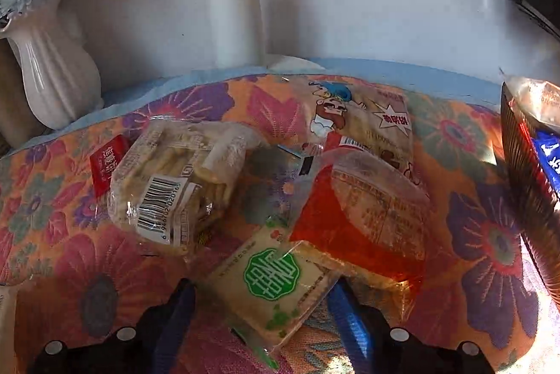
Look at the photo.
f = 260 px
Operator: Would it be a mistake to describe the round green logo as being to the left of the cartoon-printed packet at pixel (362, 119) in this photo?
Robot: No.
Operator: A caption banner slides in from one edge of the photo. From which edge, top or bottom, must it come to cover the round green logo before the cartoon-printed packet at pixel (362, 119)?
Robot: Bottom.
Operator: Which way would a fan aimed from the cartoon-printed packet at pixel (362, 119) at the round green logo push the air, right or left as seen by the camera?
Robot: Left.
